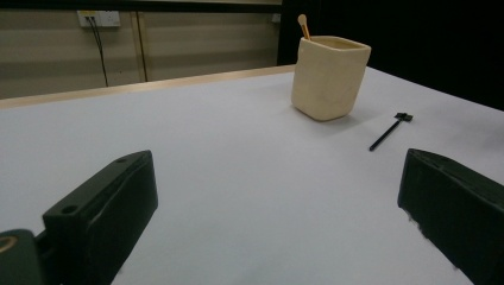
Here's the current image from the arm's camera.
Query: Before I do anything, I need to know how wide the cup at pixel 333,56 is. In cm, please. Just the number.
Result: 9.7
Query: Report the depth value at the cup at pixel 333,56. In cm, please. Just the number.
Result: 34.1
